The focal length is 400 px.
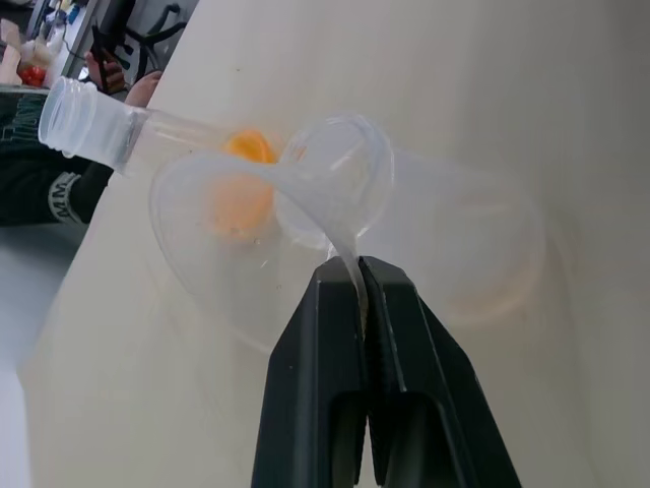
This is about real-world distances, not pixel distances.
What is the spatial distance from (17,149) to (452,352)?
113.2cm

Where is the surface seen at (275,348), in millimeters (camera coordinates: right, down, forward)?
(-8, 18, 69)

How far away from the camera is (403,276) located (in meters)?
0.079

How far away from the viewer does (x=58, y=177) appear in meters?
0.903

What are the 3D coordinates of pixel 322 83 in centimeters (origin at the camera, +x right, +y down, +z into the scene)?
(-0.2, -13.9, 34.6)

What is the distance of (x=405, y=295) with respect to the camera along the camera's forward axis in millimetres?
73

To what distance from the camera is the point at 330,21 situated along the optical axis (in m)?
0.359

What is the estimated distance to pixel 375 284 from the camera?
77 mm

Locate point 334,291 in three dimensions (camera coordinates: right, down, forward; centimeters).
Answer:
(0.2, 0.8, 7.3)

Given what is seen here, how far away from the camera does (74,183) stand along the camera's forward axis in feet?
2.930

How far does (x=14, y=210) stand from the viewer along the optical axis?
0.886m

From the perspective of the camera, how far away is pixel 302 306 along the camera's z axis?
74 millimetres

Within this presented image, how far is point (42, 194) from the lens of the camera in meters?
0.884
